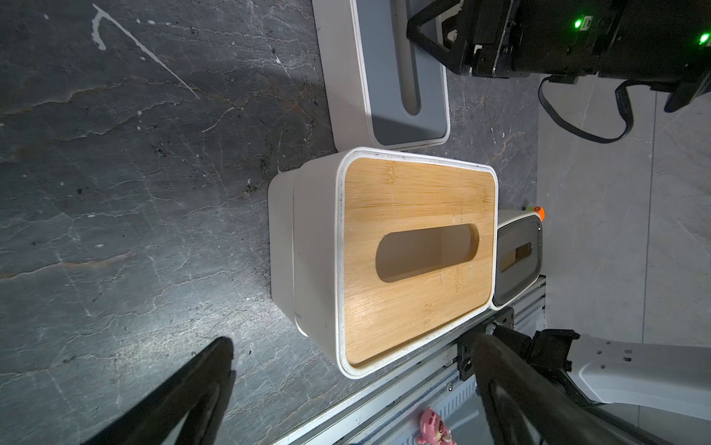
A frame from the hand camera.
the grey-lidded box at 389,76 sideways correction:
right 0.031 meters
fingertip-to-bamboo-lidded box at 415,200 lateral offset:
right 0.041 meters
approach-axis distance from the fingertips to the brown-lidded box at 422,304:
0.066 meters
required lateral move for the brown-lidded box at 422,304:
right
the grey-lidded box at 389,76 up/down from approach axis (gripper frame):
up 0.089 meters
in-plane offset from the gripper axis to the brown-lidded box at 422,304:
right 0.048 meters, down 0.044 meters
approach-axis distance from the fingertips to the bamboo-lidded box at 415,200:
0.088 meters
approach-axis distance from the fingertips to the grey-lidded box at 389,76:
0.189 meters
